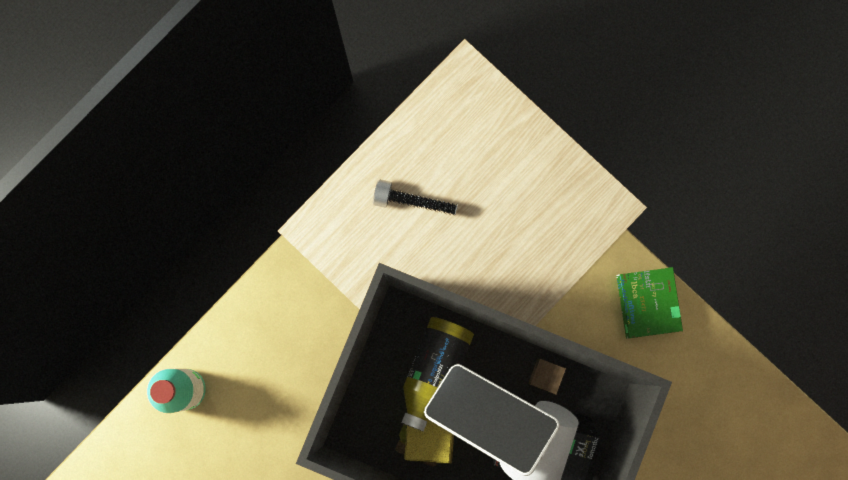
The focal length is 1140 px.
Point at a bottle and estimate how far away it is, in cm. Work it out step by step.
Location: (433, 366)
Endpoints: (412, 426), (453, 323)
Apparent size = √((453 - 412)² + (426 - 323)²) = 111 px
Physical size ≈ 14.0 cm
Distance from the camera = focal length · physical size / apparent size = 1140 · 14.0 / 111 = 143.8 cm
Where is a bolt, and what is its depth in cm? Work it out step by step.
Location: (389, 194)
Endpoints: (374, 191), (456, 208)
Apparent size = √((456 - 374)² + (208 - 191)²) = 84 px
Physical size ≈ 11.7 cm
Distance from the camera = focal length · physical size / apparent size = 1140 · 11.7 / 84 = 158.8 cm
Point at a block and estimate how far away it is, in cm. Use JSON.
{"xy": [546, 376], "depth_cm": 153.9}
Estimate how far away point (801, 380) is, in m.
2.457
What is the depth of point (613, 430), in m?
1.552
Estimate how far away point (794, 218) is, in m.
2.496
